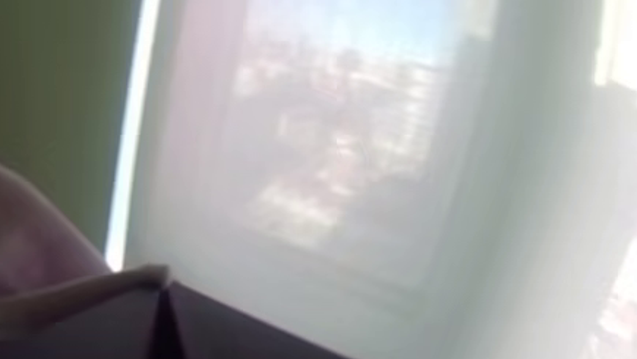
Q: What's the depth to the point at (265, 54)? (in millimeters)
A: 625mm
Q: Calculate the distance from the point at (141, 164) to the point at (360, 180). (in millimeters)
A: 324mm
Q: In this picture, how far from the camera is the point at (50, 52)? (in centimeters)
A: 74.1cm
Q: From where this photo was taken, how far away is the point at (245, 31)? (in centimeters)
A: 62.9cm
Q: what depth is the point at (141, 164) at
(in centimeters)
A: 70.5cm
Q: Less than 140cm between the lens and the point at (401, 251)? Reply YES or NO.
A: YES
